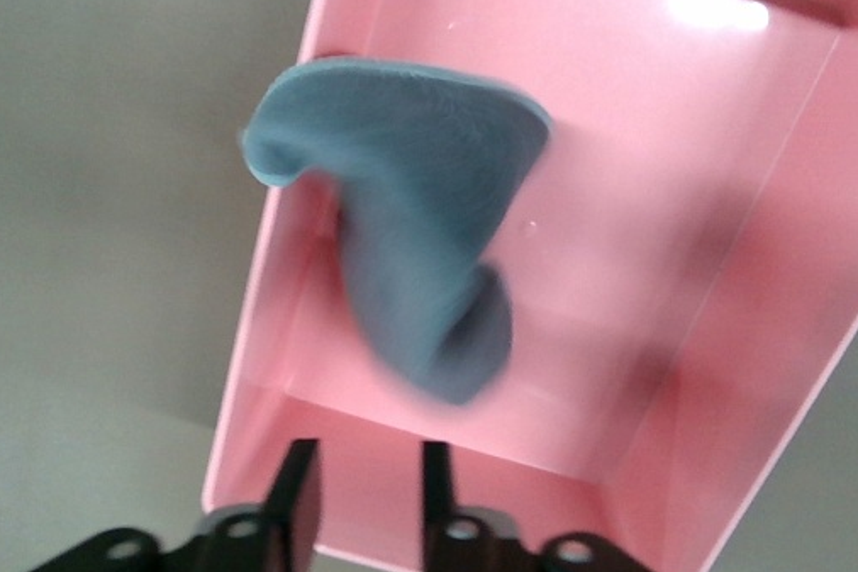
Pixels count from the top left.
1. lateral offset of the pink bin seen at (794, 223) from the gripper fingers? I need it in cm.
right 19.2
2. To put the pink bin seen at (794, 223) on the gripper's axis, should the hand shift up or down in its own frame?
up
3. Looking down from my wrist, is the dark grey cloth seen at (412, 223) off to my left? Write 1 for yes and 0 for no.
0
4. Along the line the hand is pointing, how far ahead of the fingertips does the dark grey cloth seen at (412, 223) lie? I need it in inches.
5.8
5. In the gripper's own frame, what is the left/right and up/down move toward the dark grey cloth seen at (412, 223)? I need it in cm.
right 1.1, then up 5.2
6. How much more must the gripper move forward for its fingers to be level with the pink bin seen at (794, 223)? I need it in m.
0.151
